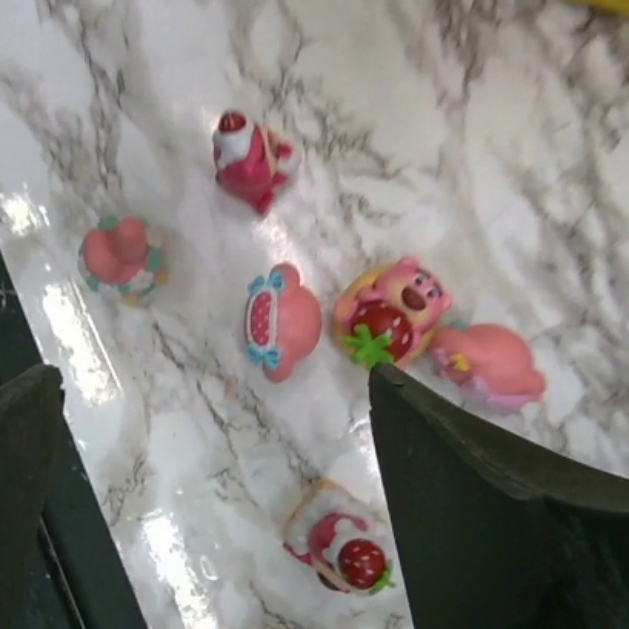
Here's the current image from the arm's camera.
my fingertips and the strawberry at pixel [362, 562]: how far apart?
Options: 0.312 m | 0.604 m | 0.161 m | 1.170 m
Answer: 0.161 m
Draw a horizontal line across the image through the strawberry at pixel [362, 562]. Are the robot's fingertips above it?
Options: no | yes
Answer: yes
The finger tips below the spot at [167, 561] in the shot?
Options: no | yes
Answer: no
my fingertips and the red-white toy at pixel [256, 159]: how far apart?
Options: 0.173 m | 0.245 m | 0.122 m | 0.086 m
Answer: 0.173 m
